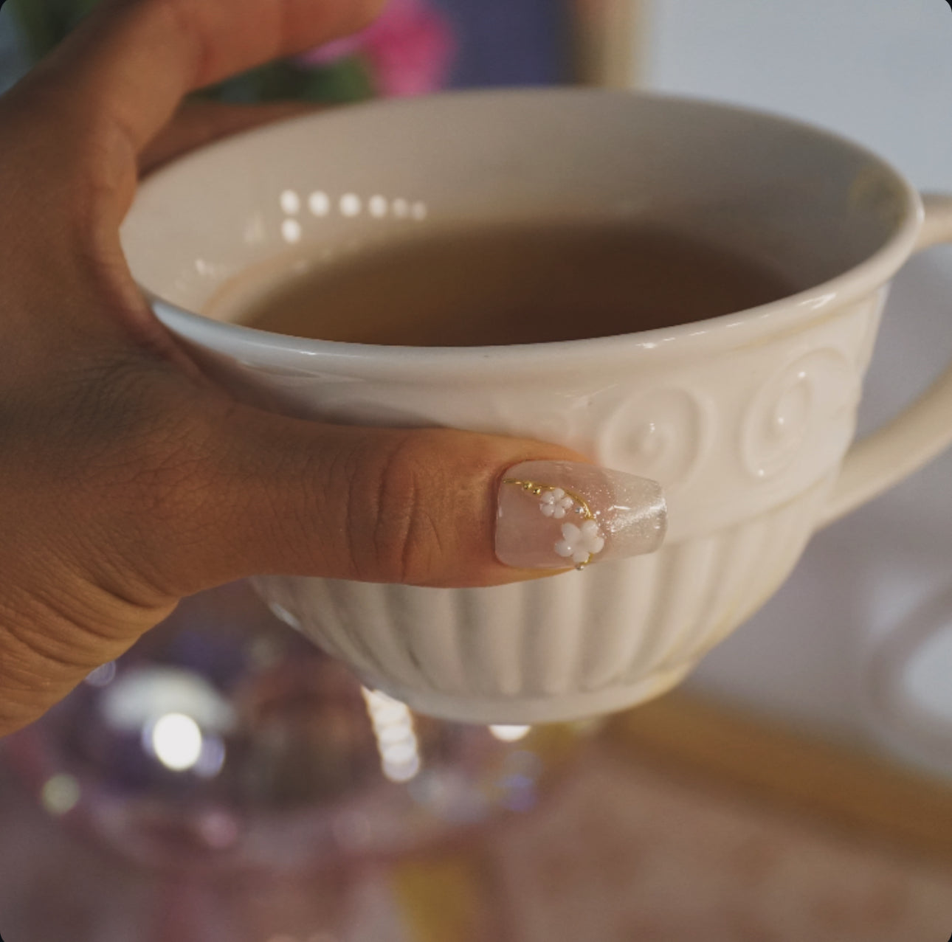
How long would the teacup rim be if I held it up to a ruler? Answer: 4 in
camera to the gold chain detail on nail @ (567,492) distance pls Answer: 7 in
Give me the range from the camera to the press-on nail @ (576,515). Answer: 7 in
